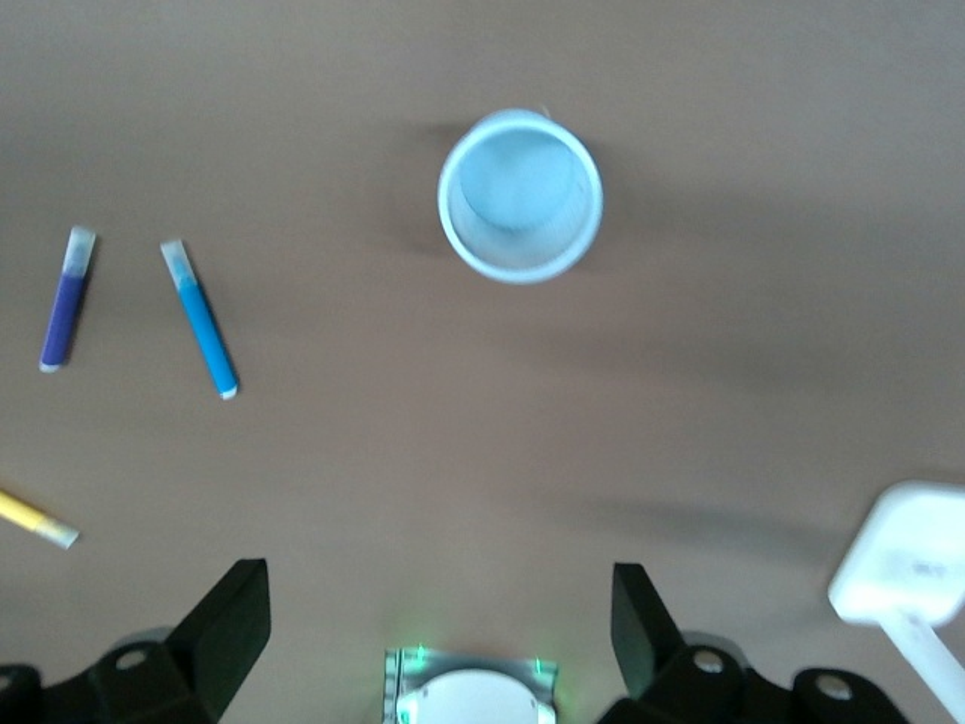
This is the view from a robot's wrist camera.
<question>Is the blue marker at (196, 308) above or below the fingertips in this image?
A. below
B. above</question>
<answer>B</answer>
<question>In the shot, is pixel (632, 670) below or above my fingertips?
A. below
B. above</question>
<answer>A</answer>
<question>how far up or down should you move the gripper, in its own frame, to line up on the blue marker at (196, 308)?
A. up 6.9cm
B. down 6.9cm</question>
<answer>A</answer>
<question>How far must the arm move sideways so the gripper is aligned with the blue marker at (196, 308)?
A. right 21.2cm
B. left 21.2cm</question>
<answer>B</answer>
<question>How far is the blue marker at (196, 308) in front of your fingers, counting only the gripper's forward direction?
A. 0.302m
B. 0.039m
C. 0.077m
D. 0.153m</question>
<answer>A</answer>
